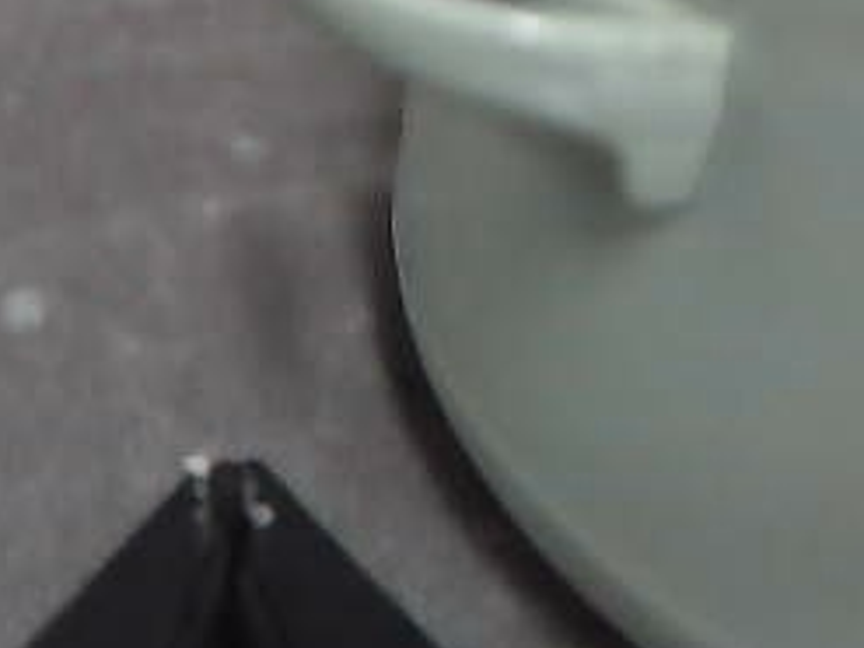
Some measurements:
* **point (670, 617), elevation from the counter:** 3.8 centimeters
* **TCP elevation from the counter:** 11.4 centimeters
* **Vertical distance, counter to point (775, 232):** 10.3 centimeters
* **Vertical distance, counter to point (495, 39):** 12.2 centimeters
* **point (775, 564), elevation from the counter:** 5.8 centimeters
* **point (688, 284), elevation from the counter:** 9.0 centimeters
